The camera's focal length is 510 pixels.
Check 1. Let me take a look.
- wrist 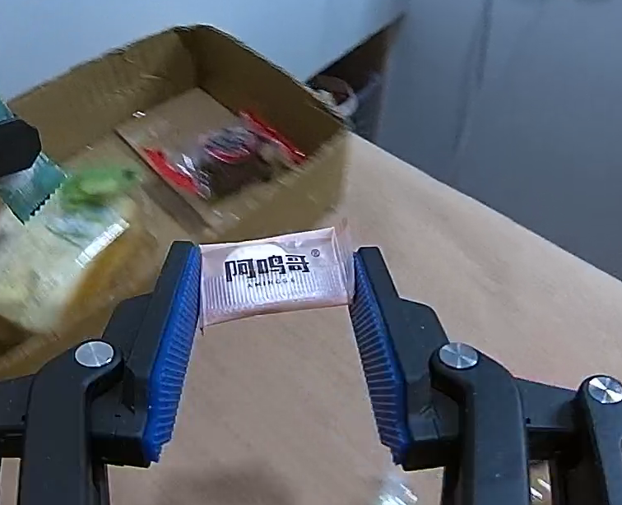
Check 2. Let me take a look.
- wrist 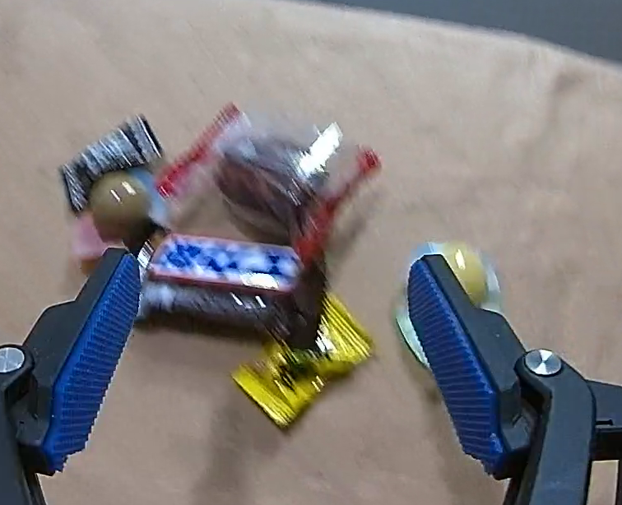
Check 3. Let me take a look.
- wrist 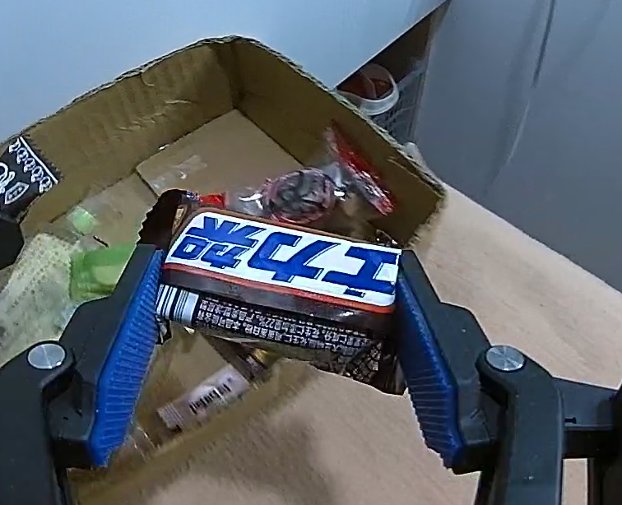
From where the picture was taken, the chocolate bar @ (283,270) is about 11.0 cm away.
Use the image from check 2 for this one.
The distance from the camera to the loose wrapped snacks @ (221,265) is 18.1 cm.
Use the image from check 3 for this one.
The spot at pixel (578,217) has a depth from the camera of 71.6 cm.
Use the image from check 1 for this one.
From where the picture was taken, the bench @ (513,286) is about 28.7 cm away.
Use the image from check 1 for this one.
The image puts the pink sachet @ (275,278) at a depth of 12.1 cm.
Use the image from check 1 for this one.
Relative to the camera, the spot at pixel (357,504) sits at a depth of 22.0 cm.
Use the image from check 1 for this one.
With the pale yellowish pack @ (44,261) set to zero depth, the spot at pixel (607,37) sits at 27.5 cm.
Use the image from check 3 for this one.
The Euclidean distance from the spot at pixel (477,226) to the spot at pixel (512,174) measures 54.4 cm.
